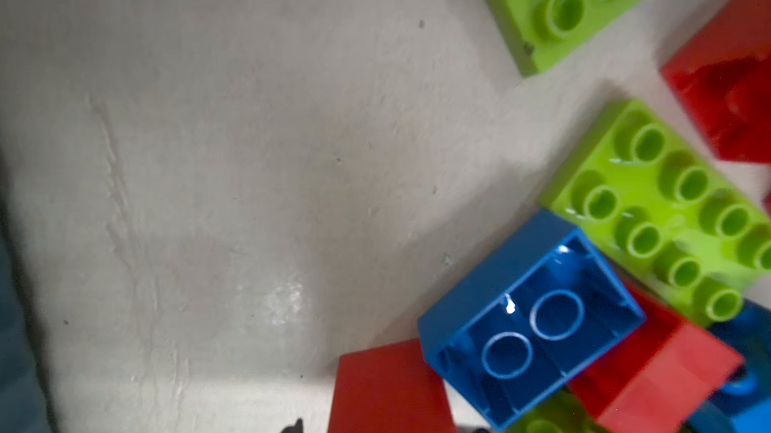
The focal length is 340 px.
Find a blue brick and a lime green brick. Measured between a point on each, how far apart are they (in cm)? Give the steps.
Blue brick: at (542, 308), depth ≈ 9.1 cm
Lime green brick: at (657, 209), depth ≈ 9.2 cm
Difference in the image plane ≈ 4.0 cm
Depth difference = 9.2 - 9.1 = 0.1 cm
Total distance = √(difference in the image plane² + depth difference²) = √(4.0² + 0.1²) = 4.0 cm
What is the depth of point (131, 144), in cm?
9.3
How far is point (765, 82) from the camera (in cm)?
7.3
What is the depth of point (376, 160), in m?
0.096
